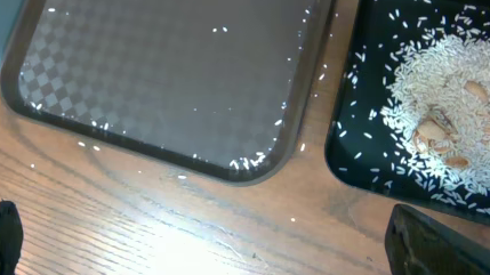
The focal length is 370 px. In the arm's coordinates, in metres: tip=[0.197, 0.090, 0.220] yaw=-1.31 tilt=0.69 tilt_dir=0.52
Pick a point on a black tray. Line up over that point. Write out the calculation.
Black tray: at (165, 45)
Spot straight below the gripper: (255, 202)
Offset right in the image ≈ -0.081 m
Offset up in the image ≈ 0.145 m
Image right, in the arm's axes = (cos(yaw), sin(yaw)) = (cos(-1.31), sin(-1.31)) = (0.258, -0.966)
Image up, in the arm's axes = (-sin(yaw), cos(yaw)) = (0.966, 0.258)
Move = offset right * image right + offset up * image up = -0.081 * (0.258, -0.966) + 0.145 * (0.966, 0.258) = (0.119, 0.116) m
Target = tip + move = (0.197, 0.090) + (0.119, 0.116) = (0.316, 0.206) m
Distance to move = sqrt(0.119^2 + 0.116^2) = 0.166 m
Lined up already (within 0.02 m)? 0.166 >= 0.02, so no
